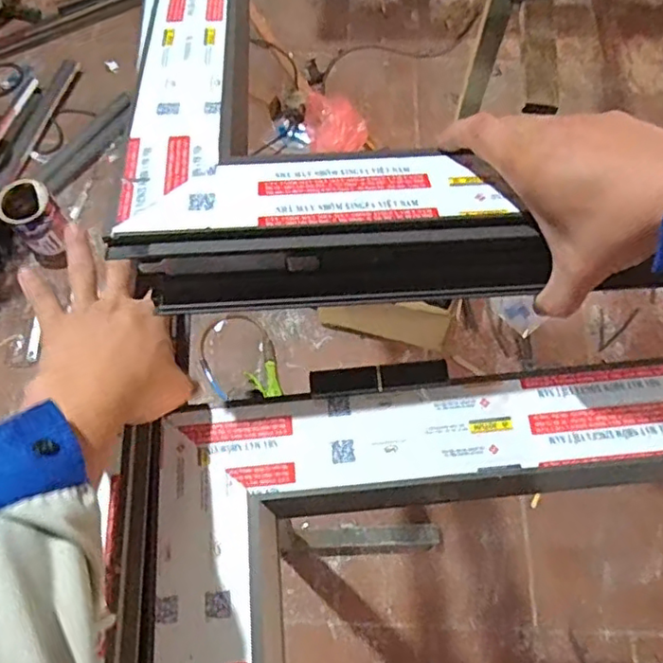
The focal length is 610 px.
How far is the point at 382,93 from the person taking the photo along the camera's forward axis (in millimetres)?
1843

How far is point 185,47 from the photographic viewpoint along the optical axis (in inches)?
21.05

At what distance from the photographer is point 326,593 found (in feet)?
4.117

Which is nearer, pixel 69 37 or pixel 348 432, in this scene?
pixel 348 432

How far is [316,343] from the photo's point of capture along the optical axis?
58.35 inches

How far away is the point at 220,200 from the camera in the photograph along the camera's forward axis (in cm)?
41.1

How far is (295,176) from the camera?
1.399ft

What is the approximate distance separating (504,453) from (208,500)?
22.5cm

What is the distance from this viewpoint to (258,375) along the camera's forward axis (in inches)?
57.31

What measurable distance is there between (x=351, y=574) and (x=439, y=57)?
1.555 metres

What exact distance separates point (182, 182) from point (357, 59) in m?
1.662

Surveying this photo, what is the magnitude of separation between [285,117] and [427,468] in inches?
59.17

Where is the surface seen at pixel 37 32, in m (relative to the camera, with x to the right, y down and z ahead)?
(-0.901, -0.915, 1.864)

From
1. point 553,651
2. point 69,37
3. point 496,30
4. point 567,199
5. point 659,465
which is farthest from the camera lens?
point 69,37

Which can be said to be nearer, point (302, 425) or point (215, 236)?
point (215, 236)

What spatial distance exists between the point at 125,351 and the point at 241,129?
20.3cm

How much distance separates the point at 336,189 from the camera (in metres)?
0.417

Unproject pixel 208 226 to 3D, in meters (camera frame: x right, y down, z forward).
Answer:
(-0.079, -0.068, 0.393)

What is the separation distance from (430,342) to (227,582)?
110.3cm

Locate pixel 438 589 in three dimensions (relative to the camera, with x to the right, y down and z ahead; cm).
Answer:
(22.0, 53.4, 125.9)

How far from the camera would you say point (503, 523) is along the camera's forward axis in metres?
1.289

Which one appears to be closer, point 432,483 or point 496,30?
point 432,483

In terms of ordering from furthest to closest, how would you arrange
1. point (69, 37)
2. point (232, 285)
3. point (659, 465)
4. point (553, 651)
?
1. point (69, 37)
2. point (553, 651)
3. point (659, 465)
4. point (232, 285)
